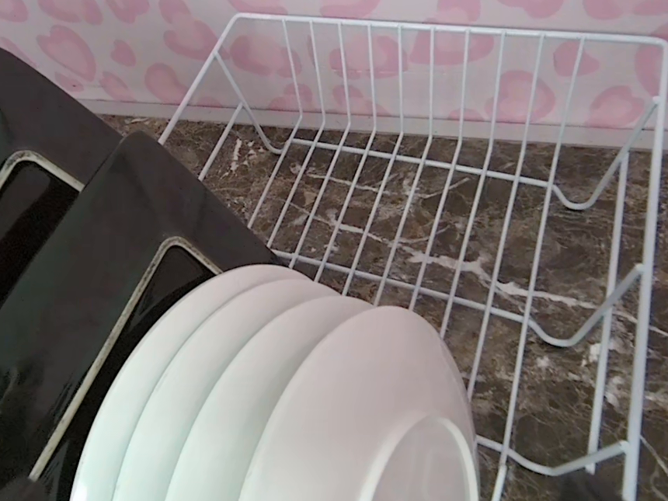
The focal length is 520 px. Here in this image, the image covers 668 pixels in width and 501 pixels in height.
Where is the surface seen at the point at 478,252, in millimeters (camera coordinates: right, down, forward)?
(114, -1, 428)

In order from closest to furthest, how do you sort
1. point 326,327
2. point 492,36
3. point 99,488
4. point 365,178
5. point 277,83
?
1. point 99,488
2. point 326,327
3. point 492,36
4. point 365,178
5. point 277,83

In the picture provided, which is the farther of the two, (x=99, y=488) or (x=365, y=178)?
(x=365, y=178)

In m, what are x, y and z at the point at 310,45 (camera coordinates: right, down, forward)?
(-0.024, -0.184, 0.484)

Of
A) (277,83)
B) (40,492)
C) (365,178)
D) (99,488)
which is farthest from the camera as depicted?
(277,83)

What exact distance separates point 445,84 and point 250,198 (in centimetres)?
20.8

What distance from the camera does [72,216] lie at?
0.219m

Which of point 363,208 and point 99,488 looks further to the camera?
point 363,208

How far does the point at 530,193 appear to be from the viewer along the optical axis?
17.50 inches

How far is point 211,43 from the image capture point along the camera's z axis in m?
0.514

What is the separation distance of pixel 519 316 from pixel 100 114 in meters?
0.498

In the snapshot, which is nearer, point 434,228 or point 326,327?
point 326,327

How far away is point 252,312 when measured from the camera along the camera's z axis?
245 millimetres

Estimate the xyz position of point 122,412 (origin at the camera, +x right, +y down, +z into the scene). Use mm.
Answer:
(-87, 61, 212)

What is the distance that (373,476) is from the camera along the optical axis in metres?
0.220

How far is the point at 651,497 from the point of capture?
1.099 feet

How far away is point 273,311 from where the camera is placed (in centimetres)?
25.1

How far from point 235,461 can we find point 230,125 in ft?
1.187

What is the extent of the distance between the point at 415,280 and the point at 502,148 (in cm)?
14.6

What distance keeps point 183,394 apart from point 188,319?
0.106 ft

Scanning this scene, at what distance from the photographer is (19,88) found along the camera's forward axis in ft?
0.754

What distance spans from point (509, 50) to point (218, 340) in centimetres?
34.9

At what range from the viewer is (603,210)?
1.399ft
